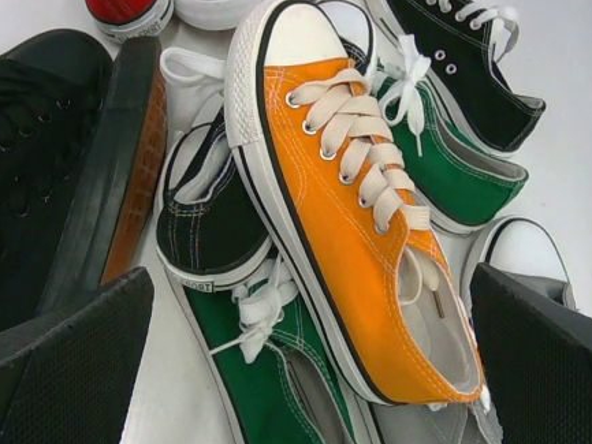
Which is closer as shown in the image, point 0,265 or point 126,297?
point 126,297

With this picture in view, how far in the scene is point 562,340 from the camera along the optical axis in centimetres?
9.1

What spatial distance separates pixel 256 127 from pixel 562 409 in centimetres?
22.2

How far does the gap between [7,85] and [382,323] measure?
27.8 centimetres

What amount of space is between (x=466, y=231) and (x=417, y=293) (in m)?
0.143

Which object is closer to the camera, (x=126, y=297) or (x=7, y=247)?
(x=126, y=297)

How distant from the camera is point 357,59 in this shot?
1.229 feet

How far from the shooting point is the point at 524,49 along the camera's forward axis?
0.558 metres

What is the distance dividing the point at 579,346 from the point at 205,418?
292mm

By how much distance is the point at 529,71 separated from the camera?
0.546m

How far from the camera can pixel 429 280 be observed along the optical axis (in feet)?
1.009

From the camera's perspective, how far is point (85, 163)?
0.303 m

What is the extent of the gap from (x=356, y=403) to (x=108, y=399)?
262mm

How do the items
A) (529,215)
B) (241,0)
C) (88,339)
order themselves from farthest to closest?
(529,215) → (241,0) → (88,339)

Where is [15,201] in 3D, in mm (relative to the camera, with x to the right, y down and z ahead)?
(-165, -12, 316)

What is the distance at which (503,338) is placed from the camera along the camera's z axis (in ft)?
0.393

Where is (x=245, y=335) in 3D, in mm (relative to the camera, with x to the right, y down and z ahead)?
(-28, 63, 298)

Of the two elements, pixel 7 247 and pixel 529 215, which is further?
pixel 529 215

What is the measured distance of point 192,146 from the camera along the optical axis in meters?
0.369

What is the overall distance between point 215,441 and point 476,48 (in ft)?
1.218

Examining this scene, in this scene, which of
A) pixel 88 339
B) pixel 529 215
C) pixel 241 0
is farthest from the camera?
pixel 529 215

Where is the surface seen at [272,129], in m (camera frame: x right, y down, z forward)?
(-0.012, -0.050, 0.286)

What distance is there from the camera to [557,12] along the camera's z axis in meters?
0.600
